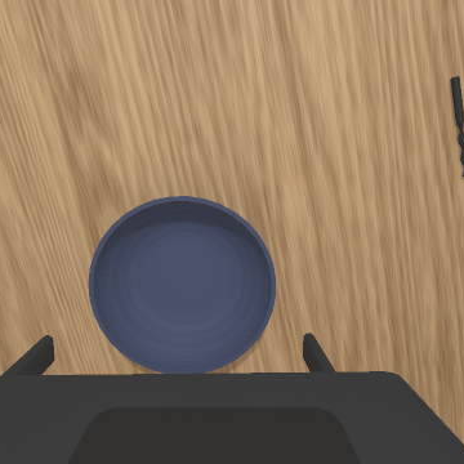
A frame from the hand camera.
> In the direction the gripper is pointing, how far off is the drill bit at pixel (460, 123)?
Around 9.6 cm to go.
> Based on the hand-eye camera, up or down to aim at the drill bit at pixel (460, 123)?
Shift up.
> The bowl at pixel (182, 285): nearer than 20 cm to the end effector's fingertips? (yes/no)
yes
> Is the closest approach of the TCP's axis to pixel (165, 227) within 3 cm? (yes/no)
no
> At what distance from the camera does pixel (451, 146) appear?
Looks like 23.9 cm.
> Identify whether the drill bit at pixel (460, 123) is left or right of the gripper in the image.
Right.
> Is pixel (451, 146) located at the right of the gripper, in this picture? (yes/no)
yes
